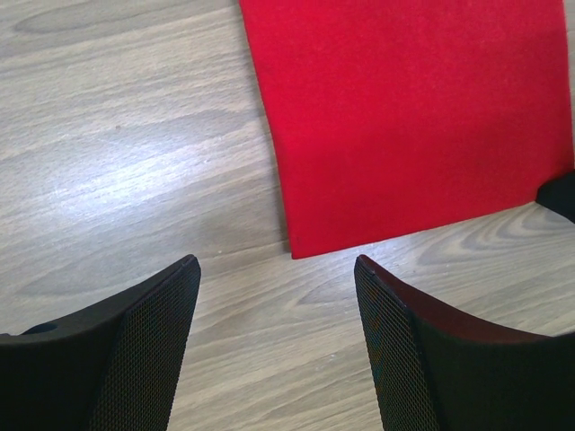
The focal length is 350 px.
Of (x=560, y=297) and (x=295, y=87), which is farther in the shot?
(x=560, y=297)

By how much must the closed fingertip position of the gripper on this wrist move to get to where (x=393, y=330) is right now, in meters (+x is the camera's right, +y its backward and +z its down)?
(0.035, 0.052, 0.012)

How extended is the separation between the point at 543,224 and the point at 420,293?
22.3cm

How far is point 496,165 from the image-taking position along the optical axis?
240 mm

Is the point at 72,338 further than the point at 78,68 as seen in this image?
No

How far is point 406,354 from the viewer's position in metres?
0.086

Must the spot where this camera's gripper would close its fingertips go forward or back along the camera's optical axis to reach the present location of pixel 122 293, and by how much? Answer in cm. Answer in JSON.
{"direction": "back", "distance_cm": 4.6}

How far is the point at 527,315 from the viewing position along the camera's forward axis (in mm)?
270

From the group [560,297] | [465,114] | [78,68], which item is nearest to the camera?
[78,68]

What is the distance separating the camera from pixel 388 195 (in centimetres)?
23.2

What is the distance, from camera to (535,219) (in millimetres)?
261

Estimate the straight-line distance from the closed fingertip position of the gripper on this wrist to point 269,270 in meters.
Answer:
0.091

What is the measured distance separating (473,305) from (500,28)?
19.3 centimetres

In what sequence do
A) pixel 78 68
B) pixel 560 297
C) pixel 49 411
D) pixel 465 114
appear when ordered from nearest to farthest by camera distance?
pixel 49 411, pixel 78 68, pixel 465 114, pixel 560 297

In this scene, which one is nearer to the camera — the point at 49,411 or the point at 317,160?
the point at 49,411

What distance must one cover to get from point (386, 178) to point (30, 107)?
0.223m

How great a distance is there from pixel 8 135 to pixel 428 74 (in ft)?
0.855

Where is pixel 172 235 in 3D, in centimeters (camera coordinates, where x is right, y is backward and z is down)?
(-7.6, -22.7, 1.0)

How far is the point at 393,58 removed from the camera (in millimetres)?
220

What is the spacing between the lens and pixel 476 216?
0.244 meters

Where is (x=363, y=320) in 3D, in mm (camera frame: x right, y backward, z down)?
(29, -138, 39)

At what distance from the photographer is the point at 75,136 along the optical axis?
0.212 meters

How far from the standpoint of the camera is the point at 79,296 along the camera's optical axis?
0.223 metres

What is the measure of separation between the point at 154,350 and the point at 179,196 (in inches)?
5.39

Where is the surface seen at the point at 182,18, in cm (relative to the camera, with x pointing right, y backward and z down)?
(-6.5, -21.2, -12.3)

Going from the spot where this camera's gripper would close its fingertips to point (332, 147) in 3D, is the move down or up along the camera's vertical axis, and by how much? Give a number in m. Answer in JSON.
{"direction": "up", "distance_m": 0.064}

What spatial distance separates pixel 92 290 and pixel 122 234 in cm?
4.1
